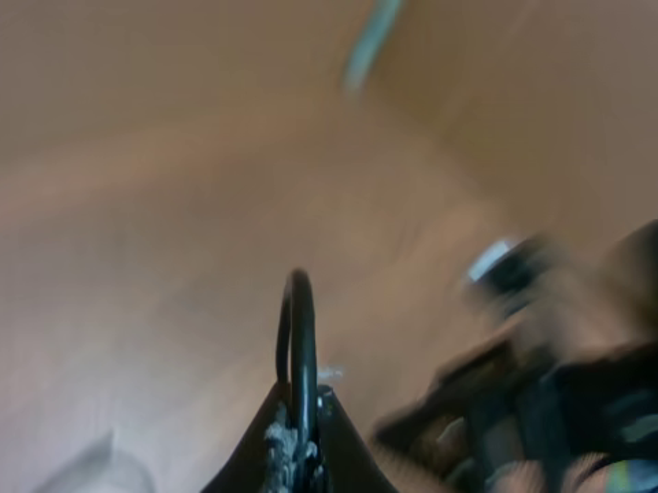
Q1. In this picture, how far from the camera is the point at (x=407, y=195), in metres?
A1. 0.853

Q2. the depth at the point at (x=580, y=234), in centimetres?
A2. 82.7

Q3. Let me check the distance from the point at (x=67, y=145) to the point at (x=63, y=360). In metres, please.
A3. 0.290

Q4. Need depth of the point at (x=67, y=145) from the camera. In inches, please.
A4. 22.6

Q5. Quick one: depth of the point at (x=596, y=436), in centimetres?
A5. 23.8

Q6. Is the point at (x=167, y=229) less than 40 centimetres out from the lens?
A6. no

